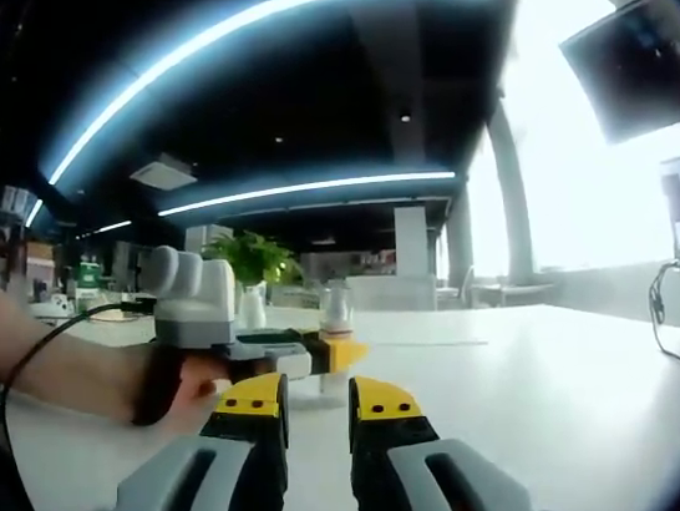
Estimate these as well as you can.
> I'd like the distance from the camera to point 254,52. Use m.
1.7 meters.
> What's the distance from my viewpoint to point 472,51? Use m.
1.7 meters.
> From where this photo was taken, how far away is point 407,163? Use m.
3.7 meters.
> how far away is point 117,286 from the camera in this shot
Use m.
4.1 meters.
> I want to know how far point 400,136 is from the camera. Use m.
3.1 meters.
